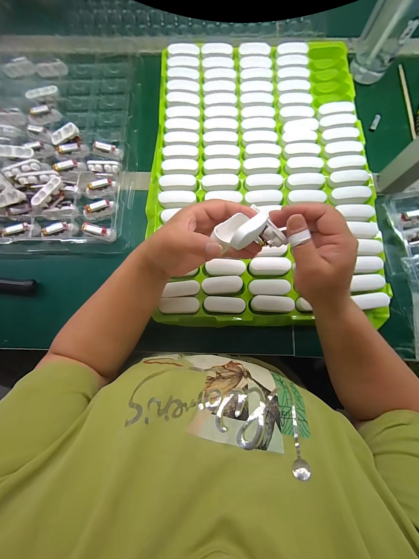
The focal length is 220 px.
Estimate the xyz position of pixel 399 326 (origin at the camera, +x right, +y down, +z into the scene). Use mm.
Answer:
(323, 80, 380)

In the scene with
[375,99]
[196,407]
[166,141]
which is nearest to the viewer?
[196,407]

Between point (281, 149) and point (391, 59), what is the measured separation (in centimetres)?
29.2

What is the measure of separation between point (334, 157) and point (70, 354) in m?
0.523

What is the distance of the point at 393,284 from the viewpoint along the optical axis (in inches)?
15.30

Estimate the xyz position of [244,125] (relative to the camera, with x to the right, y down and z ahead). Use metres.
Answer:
(0.066, -0.294, 0.426)

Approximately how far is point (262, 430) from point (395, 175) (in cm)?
45.6

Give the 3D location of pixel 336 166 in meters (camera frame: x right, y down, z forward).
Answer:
(0.225, -0.201, 0.397)

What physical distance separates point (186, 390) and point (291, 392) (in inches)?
4.66

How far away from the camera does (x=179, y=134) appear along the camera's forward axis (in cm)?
41.3

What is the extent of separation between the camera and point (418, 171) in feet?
1.190

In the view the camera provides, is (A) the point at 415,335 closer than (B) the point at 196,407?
No

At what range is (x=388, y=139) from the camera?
47.7 centimetres

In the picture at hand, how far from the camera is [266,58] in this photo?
45.2cm

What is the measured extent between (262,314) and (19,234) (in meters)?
0.447

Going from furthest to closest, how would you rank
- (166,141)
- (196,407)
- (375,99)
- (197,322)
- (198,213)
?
(375,99), (166,141), (197,322), (198,213), (196,407)

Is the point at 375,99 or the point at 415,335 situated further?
the point at 375,99

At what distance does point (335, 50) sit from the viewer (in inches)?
17.95

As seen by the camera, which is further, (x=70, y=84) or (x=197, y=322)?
(x=70, y=84)

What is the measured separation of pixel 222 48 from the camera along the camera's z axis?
45.4 cm

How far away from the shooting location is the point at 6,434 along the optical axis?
0.604ft

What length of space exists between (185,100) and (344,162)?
323mm

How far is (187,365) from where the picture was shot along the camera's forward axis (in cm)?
27.7
